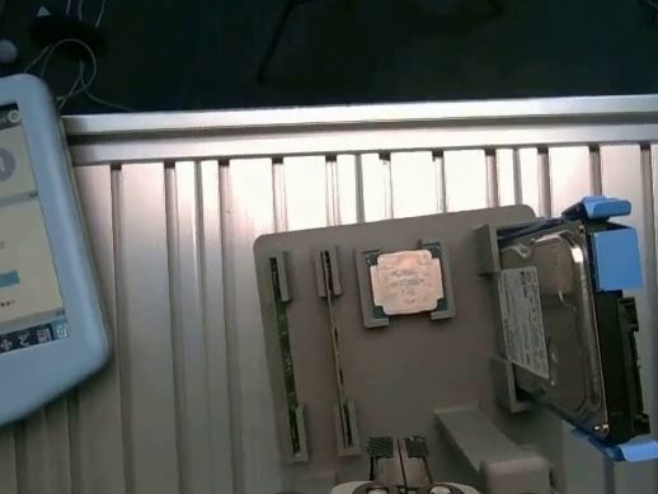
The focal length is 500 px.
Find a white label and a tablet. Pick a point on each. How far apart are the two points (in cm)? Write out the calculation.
White label: pixel (522, 330), depth: about 30.3 cm
Tablet: pixel (74, 354), depth: about 33.0 cm
Gap across the image: about 28.9 cm
Depth gap = 33.0 - 30.3 = 2.7 cm
Straight-line distance = sqrt(gap across the image^2 + depth gap^2) = sqrt(28.9^2 + 2.7^2) = 29.0 cm
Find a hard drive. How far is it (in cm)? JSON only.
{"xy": [563, 323], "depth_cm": 24.4}
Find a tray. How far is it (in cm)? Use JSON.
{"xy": [468, 354], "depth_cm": 36.4}
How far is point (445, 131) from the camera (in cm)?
37.5
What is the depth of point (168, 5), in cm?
117.3
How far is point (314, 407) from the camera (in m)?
0.360
